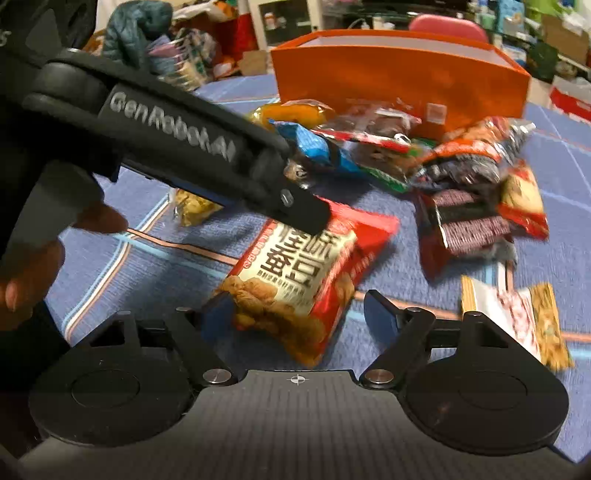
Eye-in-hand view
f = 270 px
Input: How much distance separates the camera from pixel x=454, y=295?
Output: about 6.2 in
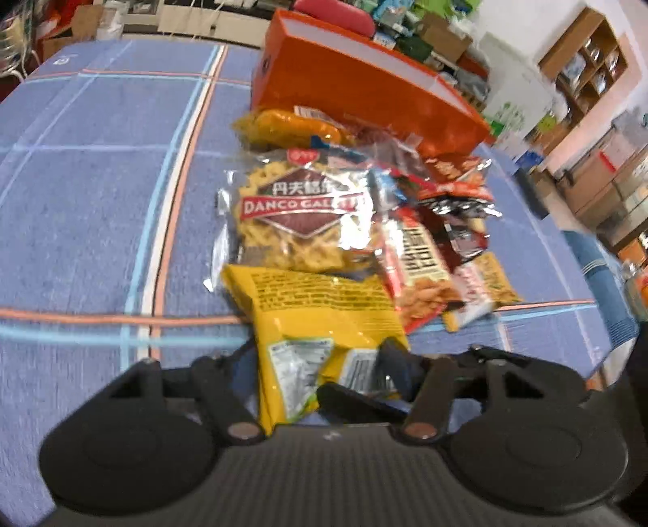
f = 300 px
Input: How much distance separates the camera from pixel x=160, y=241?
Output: about 6.9 in
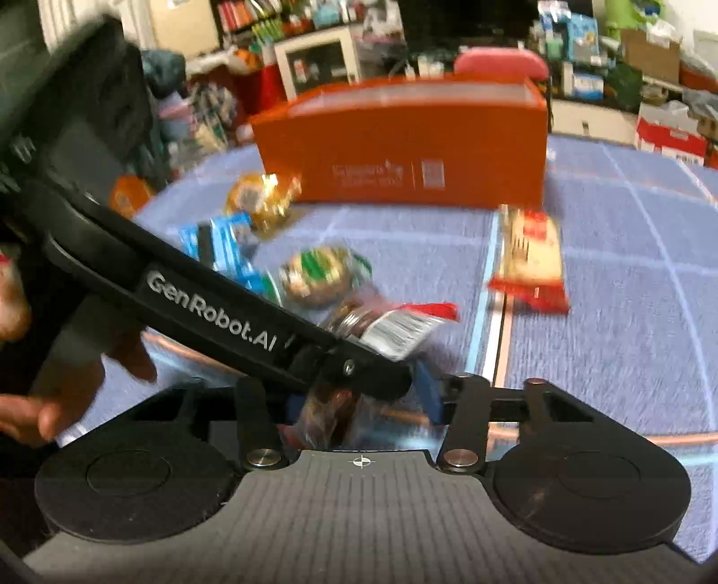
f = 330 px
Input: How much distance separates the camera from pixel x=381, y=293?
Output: about 9.5 in
